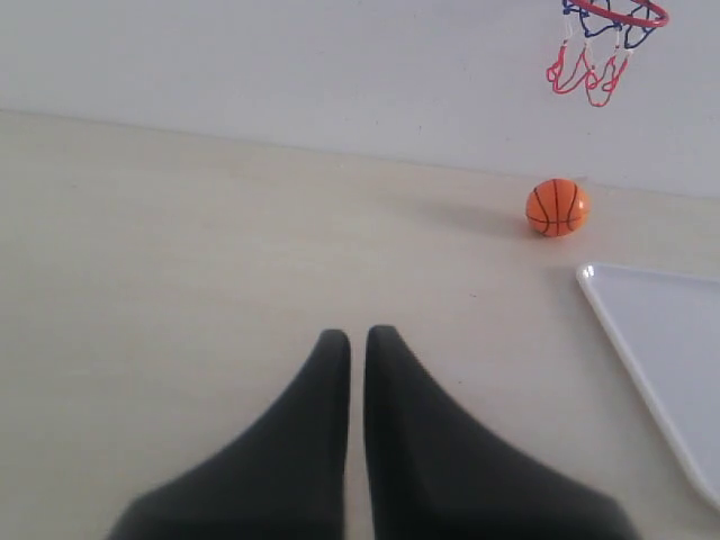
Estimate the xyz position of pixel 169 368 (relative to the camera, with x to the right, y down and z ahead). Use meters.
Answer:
(-0.122, 0.080, 0.360)

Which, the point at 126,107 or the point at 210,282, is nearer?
the point at 210,282

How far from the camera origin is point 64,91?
661mm

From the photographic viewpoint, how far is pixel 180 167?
23.93 inches

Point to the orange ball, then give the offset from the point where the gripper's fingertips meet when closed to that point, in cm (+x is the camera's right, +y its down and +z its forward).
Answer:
[558, 208], offset (20.1, -6.9, 44.2)

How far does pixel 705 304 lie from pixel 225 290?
432 mm

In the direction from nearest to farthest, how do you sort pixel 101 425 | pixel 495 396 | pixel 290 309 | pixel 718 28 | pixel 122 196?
pixel 101 425 < pixel 495 396 < pixel 290 309 < pixel 122 196 < pixel 718 28

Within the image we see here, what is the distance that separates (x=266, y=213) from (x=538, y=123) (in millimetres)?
366

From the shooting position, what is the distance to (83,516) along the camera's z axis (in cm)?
27.6

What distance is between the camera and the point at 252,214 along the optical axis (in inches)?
21.35

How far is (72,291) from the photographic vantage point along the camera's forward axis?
15.98 inches

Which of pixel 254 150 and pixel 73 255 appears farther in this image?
pixel 254 150

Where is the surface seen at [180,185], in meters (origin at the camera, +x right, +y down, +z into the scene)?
(-0.182, -0.062, 0.572)

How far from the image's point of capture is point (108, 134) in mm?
654

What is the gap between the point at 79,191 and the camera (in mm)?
528

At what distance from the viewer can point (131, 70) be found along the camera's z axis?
646 mm

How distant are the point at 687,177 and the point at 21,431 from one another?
2.558ft

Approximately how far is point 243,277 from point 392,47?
333 millimetres

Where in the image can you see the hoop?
[613,15]
